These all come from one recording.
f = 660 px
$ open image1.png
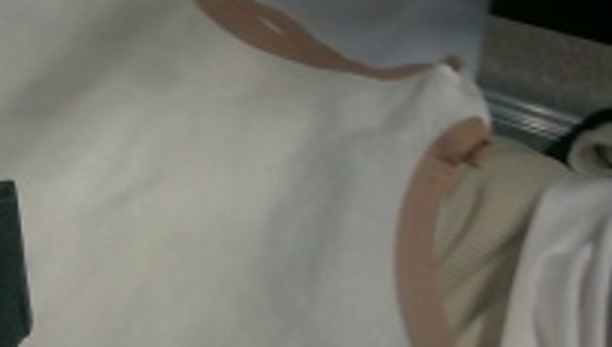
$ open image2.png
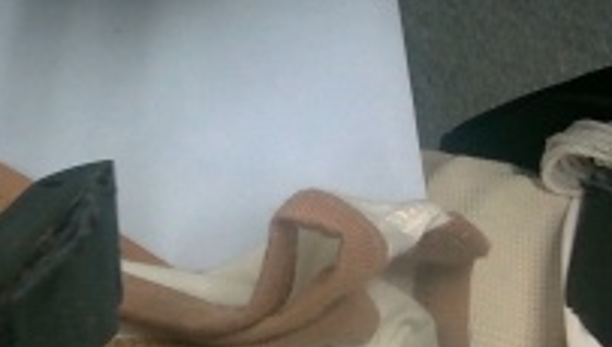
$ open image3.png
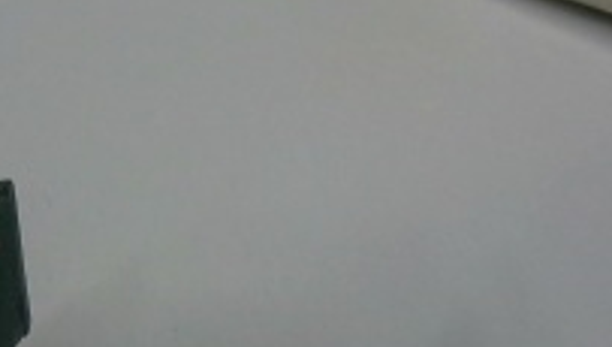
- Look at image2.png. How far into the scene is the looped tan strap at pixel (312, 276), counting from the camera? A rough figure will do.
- Its depth is about 135 mm.
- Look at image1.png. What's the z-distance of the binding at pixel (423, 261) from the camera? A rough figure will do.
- The depth is 206 mm.
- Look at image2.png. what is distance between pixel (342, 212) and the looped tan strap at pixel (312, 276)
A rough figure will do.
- That's roughly 15 mm.
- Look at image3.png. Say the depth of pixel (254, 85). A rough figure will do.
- Around 228 mm.
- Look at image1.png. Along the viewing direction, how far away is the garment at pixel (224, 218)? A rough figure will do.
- It's about 219 mm away.
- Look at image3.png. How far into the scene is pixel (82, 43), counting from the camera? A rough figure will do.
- 235 mm, roughly.
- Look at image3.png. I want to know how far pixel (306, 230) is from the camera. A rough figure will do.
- I'd say 186 mm.
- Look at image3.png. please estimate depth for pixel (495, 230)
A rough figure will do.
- 192 mm, roughly.
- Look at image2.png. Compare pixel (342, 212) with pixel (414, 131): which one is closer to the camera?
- Going with pixel (342, 212).
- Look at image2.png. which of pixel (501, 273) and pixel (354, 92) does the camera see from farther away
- Pixel (501, 273) is more distant.
